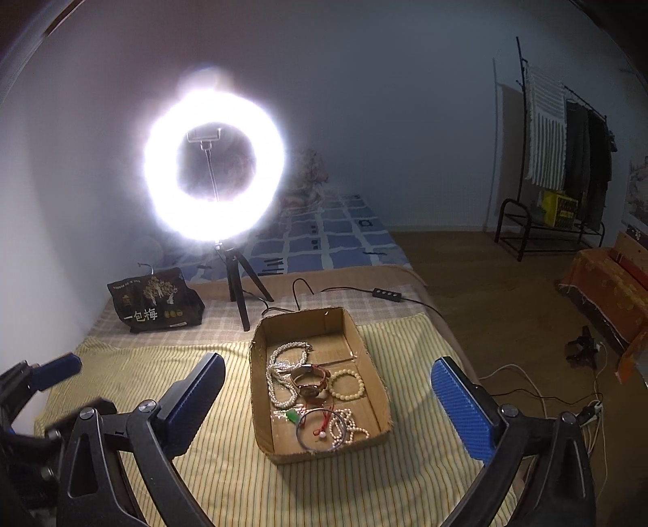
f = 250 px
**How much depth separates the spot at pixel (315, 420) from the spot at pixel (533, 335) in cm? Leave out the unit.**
48.6

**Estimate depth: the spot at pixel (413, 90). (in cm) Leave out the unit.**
124.9

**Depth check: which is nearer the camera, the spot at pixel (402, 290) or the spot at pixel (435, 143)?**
spot at pixel (402, 290)

